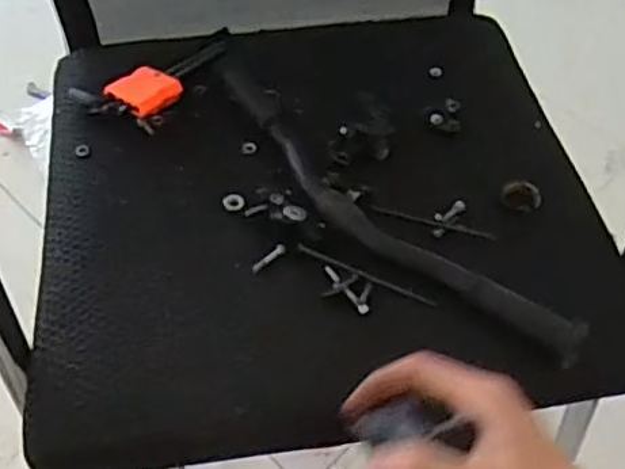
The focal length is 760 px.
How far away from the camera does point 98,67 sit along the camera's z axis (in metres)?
0.72

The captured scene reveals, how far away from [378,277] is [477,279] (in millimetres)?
75

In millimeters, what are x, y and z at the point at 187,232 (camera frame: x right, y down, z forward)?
(-103, -2, 626)

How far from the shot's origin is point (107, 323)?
575 millimetres

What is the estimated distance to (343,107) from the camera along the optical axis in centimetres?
69.3

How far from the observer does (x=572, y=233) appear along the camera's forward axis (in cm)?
63.6

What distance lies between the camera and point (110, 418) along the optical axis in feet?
1.77

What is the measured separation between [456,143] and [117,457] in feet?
1.27

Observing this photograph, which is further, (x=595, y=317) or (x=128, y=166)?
(x=128, y=166)

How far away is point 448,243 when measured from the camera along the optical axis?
61.2 cm

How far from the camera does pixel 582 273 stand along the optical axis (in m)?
0.62

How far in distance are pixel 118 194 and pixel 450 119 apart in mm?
303

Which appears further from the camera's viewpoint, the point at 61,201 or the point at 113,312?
the point at 61,201

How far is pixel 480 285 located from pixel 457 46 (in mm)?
296

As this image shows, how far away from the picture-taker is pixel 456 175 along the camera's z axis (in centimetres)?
65.8

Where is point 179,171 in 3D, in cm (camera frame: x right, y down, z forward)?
(-11.6, -5.5, 66.2)

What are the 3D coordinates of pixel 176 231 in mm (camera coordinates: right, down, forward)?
(-112, -3, 626)

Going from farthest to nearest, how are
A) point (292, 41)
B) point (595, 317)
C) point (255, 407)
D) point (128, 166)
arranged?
point (292, 41)
point (128, 166)
point (595, 317)
point (255, 407)

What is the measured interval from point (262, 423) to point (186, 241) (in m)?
0.17

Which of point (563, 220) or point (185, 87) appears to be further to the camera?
point (185, 87)

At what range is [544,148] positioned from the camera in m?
0.68

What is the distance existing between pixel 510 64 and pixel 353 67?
167 millimetres

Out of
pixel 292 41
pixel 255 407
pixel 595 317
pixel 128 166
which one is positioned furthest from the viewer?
pixel 292 41
